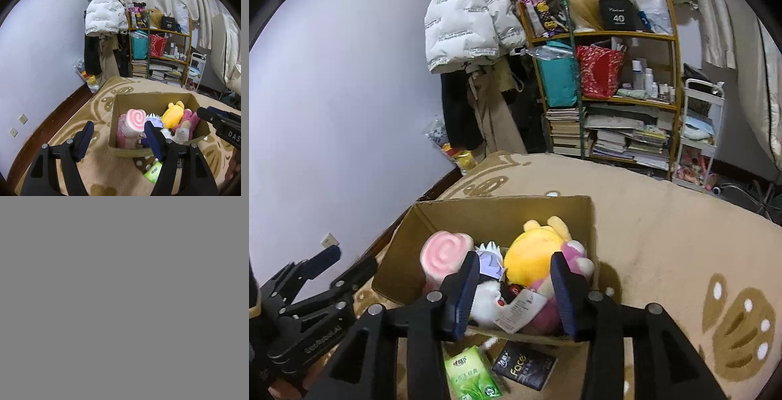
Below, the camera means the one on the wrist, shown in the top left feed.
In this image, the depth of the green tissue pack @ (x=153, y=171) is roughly 0.16 meters.
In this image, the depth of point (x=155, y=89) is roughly 0.45 meters.
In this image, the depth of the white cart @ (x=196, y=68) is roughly 0.80 meters.
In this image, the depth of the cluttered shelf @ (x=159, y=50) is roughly 0.82 meters.
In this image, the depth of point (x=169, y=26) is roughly 0.62 meters.
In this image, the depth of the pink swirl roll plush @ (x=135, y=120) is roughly 0.21 meters.
